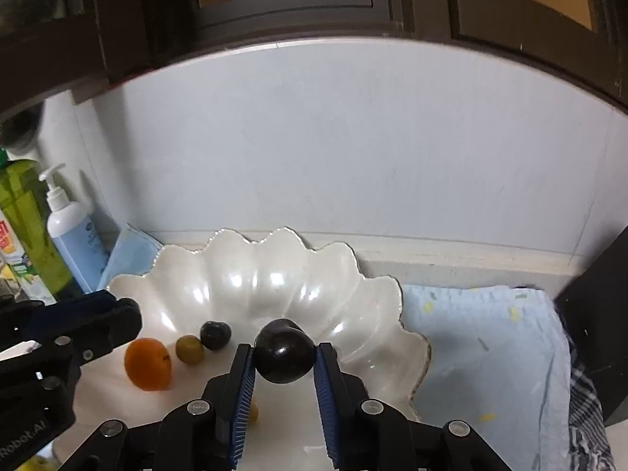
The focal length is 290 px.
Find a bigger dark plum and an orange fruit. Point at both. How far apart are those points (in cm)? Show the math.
Bigger dark plum: pixel (283, 357), depth ≈ 11.0 cm
Orange fruit: pixel (148, 364), depth ≈ 21.0 cm
Gap in the image plane ≈ 11.7 cm
Depth gap = 21.0 - 11.0 = 10.0 cm
Distance = √(gap in the image plane² + depth gap²) = √(11.7² + 10.0²) = 15.4 cm
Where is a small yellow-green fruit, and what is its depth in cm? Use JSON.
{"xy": [190, 350], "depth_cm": 24.0}
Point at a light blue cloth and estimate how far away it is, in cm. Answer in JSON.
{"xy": [485, 340], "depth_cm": 21.9}
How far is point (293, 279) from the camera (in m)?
0.28
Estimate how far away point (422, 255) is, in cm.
27.4
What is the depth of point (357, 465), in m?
0.07
